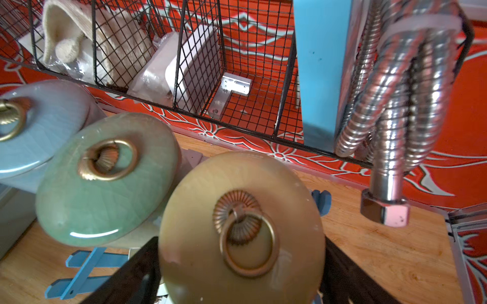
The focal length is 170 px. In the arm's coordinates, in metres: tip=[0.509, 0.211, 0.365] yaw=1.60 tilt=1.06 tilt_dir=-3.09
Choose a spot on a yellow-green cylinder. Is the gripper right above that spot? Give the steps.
Yellow-green cylinder: at (200, 210)
Where the gripper would land: (239, 245)
Gap right in the picture ≈ -0.016 m
Gap up in the picture ≈ 0.008 m
Picture right, in the arm's axes = (cos(yaw), sin(yaw)) = (cos(1.60), sin(1.60)) = (-0.029, 1.000)
Picture up, in the arm's axes = (-sin(yaw), cos(yaw)) = (-1.000, -0.029)
Move = gap right * picture right + gap up * picture up = -0.016 * (-0.029, 1.000) + 0.008 * (-1.000, -0.029) = (-0.008, -0.016) m
Goal = tip + move = (0.509, 0.211) + (-0.008, -0.016) = (0.501, 0.195) m
Length of the move = sqrt((-0.008)^2 + (-0.016)^2) = 0.018 m
Lined up (within 0.02 m)? 0.018 < 0.02, so yes
